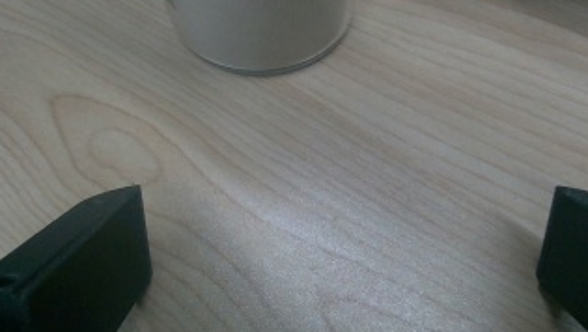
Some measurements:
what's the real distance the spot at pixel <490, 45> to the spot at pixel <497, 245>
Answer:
5.7 centimeters
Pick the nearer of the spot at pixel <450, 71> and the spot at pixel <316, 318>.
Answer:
The spot at pixel <316, 318>
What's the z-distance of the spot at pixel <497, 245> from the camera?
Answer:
8.2 centimeters
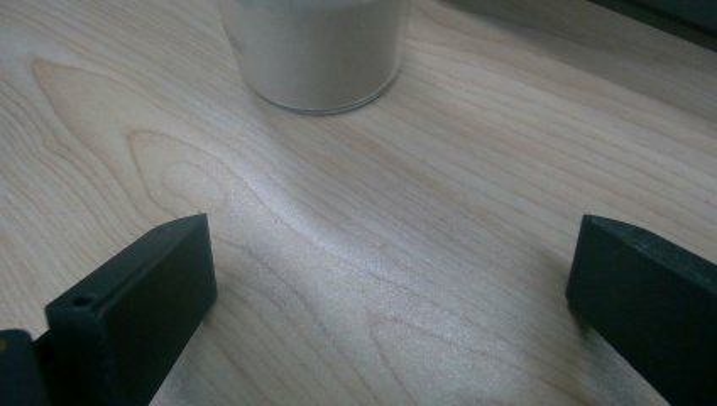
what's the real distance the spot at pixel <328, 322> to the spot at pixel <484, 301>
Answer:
3.4 centimeters
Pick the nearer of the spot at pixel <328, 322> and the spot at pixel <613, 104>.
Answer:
The spot at pixel <328, 322>
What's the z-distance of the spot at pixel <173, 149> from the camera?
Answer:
10.0 centimeters
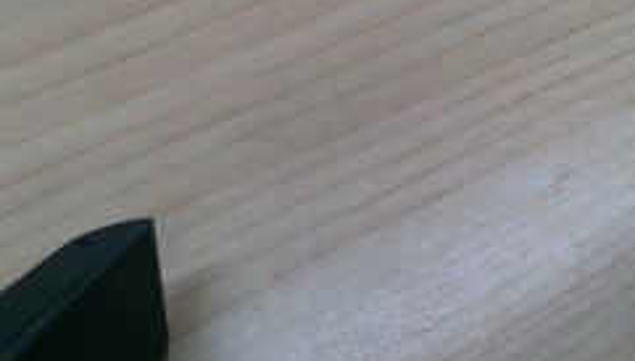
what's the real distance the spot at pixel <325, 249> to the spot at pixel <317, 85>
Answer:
3.5 centimeters
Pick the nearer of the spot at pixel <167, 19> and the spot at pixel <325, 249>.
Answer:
The spot at pixel <325, 249>
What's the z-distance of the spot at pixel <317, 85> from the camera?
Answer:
11.3 centimeters
